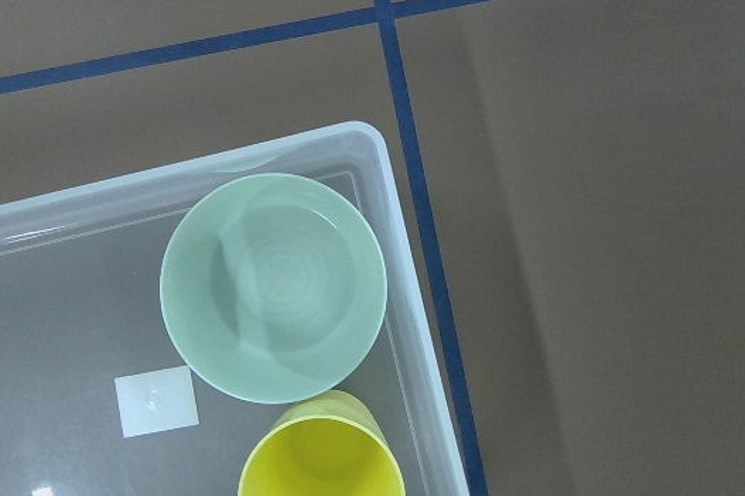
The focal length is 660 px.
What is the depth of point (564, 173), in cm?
39.2
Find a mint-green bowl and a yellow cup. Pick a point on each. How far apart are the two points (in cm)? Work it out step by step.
Mint-green bowl: pixel (274, 286), depth: about 38.6 cm
Yellow cup: pixel (320, 458), depth: about 37.8 cm
Difference across the image: about 10.1 cm
Depth difference = 38.6 - 37.8 = 0.8 cm
Straight-line distance = sqrt(difference across the image^2 + depth difference^2) = sqrt(10.1^2 + 0.8^2) = 10.1 cm
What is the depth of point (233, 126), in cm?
39.5
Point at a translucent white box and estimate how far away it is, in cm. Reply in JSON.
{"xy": [129, 182], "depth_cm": 29.9}
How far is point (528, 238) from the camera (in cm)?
39.0
